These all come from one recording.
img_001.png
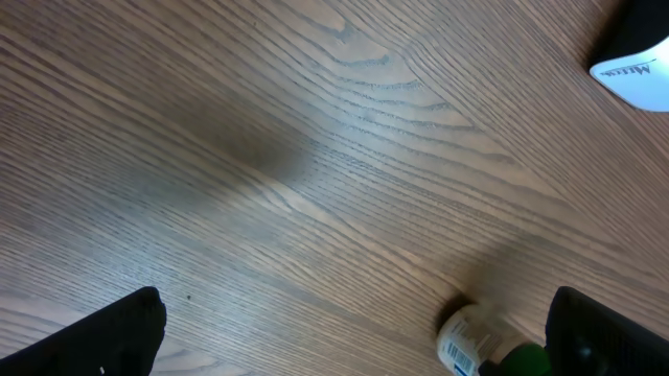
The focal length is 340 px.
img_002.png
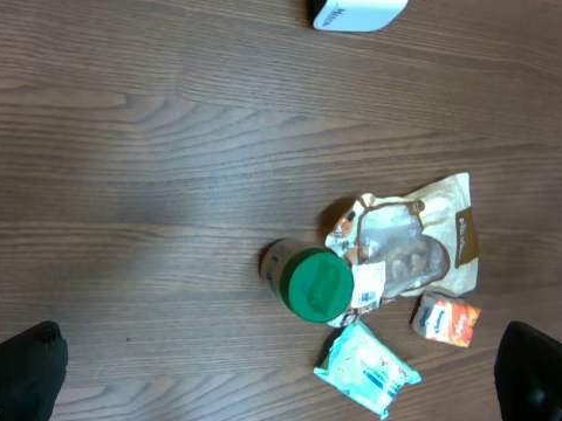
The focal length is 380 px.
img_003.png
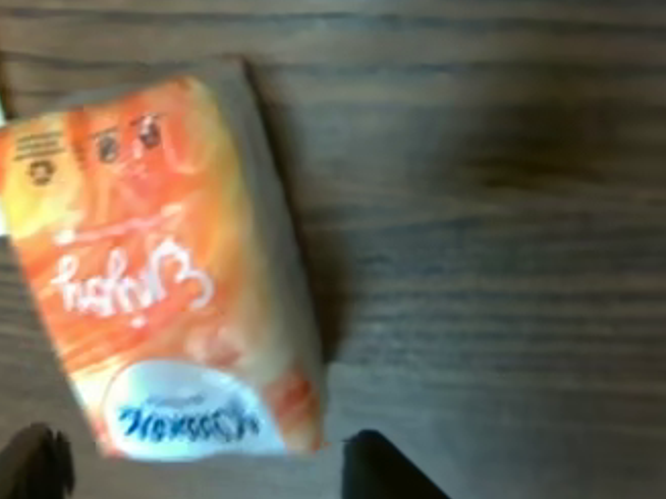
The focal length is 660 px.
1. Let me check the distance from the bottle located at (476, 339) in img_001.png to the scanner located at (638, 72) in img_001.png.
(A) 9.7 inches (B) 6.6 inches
(A) 9.7 inches
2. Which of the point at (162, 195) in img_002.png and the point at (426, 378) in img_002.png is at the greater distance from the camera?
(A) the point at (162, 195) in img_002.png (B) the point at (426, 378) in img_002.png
(B) the point at (426, 378) in img_002.png
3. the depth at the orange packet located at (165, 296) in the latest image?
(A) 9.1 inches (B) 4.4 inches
(B) 4.4 inches
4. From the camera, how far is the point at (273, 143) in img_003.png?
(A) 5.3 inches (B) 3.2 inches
(A) 5.3 inches
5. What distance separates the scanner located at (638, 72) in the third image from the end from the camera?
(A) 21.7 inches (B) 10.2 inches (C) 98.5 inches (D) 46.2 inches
(B) 10.2 inches
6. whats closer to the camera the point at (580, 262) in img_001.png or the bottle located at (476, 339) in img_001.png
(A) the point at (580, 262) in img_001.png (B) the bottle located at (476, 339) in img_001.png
(B) the bottle located at (476, 339) in img_001.png
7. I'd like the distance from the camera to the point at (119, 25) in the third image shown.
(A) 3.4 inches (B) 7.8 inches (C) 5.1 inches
(C) 5.1 inches
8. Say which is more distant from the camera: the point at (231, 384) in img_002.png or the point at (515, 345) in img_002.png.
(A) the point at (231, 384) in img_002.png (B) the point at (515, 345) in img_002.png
(A) the point at (231, 384) in img_002.png
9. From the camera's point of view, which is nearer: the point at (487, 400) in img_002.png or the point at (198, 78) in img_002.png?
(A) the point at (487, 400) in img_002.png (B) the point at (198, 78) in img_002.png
(B) the point at (198, 78) in img_002.png
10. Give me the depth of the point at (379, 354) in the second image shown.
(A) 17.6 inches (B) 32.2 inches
(A) 17.6 inches
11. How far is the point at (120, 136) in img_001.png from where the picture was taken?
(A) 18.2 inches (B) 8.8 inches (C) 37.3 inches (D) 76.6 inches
(B) 8.8 inches
